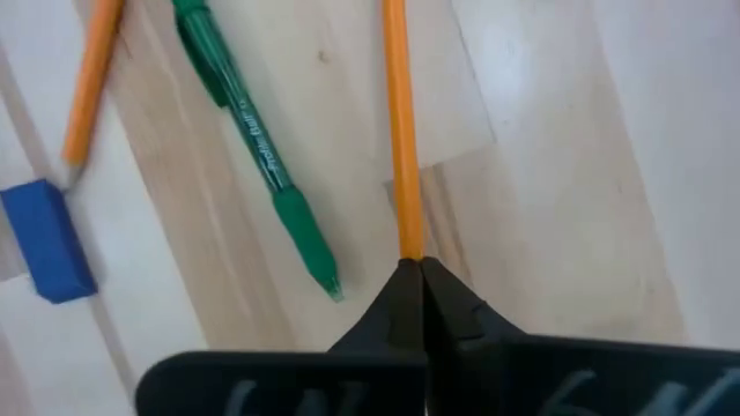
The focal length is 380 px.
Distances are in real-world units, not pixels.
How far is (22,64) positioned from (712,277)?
0.903 ft

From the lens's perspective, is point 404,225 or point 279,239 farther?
point 279,239

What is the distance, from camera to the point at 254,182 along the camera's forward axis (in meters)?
0.145

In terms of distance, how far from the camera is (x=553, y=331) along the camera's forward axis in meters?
0.141

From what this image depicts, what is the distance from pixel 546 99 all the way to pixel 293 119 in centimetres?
9.2

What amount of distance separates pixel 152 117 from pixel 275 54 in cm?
5.5

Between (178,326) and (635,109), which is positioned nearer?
(635,109)

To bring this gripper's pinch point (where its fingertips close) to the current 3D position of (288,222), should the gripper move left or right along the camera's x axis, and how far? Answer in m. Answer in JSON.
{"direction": "left", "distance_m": 0.040}

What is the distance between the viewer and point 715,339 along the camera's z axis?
136 mm

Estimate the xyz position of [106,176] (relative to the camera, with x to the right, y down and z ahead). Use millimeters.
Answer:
(-106, -13, 150)

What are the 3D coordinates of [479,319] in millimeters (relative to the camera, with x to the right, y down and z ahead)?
(20, 20, 68)

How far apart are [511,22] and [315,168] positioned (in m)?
0.088

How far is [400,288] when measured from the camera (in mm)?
83

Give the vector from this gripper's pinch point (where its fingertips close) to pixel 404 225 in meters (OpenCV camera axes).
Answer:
(0.001, -0.013, 0.014)

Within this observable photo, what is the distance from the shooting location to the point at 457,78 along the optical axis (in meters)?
0.135

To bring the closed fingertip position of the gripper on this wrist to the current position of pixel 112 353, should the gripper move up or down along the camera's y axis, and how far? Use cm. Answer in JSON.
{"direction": "down", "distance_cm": 4.3}

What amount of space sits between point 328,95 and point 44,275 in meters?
0.134

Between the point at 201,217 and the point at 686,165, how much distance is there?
7.10 inches

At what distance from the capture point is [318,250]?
0.138 m

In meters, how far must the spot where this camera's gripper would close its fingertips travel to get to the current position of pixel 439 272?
0.017

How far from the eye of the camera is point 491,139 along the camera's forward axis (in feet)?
0.446

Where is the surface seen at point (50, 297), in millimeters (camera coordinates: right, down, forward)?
(-130, 36, 150)

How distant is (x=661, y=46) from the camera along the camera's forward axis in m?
0.128

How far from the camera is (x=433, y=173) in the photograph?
0.456 ft
